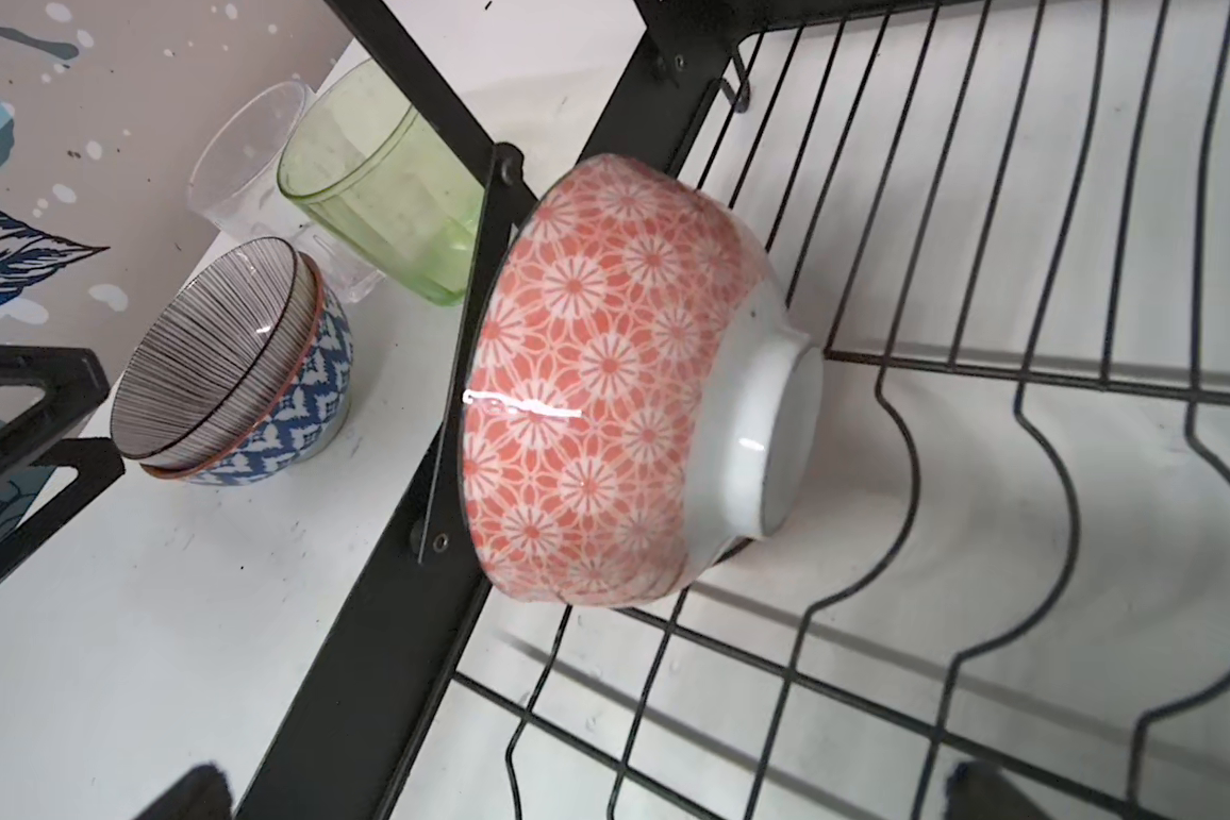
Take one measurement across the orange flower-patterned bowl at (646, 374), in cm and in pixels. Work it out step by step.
True size ≈ 9.5 cm
Opposite edges: (590, 604), (696, 191)
Apparent size = √((696 - 590)² + (604 - 191)²) = 426 px
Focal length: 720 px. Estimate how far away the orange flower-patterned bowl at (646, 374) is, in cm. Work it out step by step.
Depth = focal length × true size / apparent size = 720 × 9.5 / 426 = 16.1 cm
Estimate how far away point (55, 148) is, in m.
0.528
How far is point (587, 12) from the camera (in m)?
0.446
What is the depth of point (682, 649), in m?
0.203
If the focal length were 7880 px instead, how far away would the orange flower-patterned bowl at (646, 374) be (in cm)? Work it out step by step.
Depth = focal length × true size / apparent size = 7880 × 9.5 / 426 = 175.7 cm
